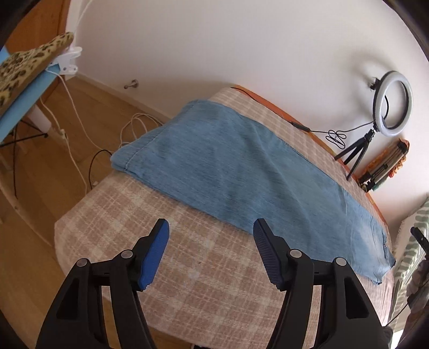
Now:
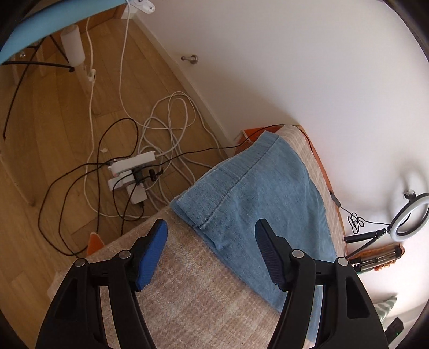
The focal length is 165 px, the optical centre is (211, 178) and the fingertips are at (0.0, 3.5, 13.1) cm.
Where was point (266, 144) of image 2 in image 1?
[184, 110]
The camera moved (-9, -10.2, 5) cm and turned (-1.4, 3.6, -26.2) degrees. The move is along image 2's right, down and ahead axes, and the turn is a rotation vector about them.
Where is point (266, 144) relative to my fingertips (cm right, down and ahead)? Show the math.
Match in image 1: (184, 110)
Lens distortion: small
Corrected for the turn = (184, 110) rotated by (1.4, -3.6, 26.2) degrees = (208, 98)
Parallax in x = 208 − 266 = -58 px
Pixels from centre = 208 − 211 = -3 px
Depth = (focal length × move right − pixels from centre × move ahead) / parallax = (165 × (-9) − (-3) × 5) / (-58) = (-1485 − (-15)) / (-58) = -1470 / (-58) = 25.3 cm
Right of the camera ≈ 8.9 cm
Down from the camera ≈ -5.5 cm
Offset = (right, down, depth) − fingertips = (8.9, -5.5, 25.3) − (0.0, 3.5, 13.1) = (8.9, -9.0, 12.2) cm
Between the fingers? no
